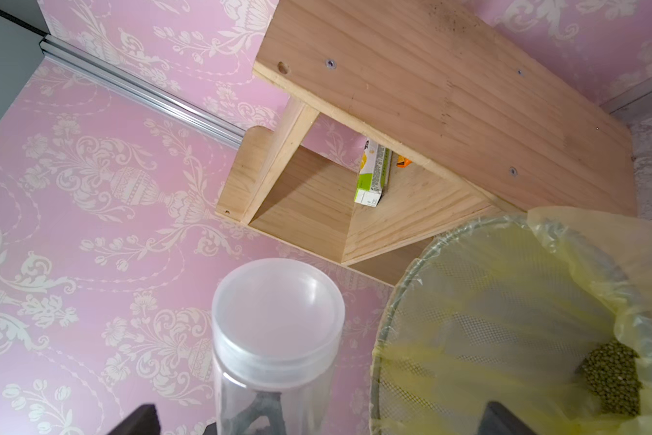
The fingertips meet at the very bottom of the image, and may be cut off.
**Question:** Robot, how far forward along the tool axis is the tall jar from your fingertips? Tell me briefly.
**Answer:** It's 3.0 cm.

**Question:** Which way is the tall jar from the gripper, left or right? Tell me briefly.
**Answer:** I'd say left.

